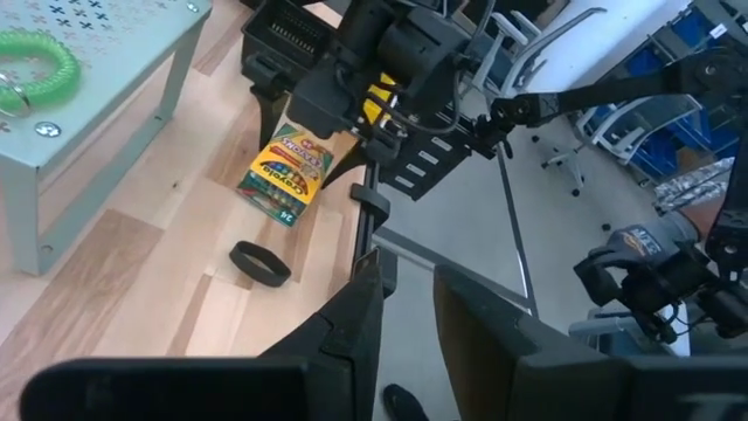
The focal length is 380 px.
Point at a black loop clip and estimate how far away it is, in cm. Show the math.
Location: (271, 276)
Edge pixels: (251, 276), (269, 250)
Apparent span = sqrt((269 - 251)**2 + (276 - 250)**2) = 32 px
Real span ~ 2.8 cm
Depth = focal length * real span / apparent span = 380 * 2.8 / 32 = 33.2 cm
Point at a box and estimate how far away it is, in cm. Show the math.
Location: (284, 177)
Edge pixels: (260, 153), (316, 194)
Apparent span = sqrt((316 - 260)**2 + (194 - 153)**2) = 69 px
Real span ~ 7.4 cm
Depth = focal length * real span / apparent span = 380 * 7.4 / 69 = 40.8 cm
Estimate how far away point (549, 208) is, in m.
3.028
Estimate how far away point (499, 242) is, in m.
2.310
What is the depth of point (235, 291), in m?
0.335
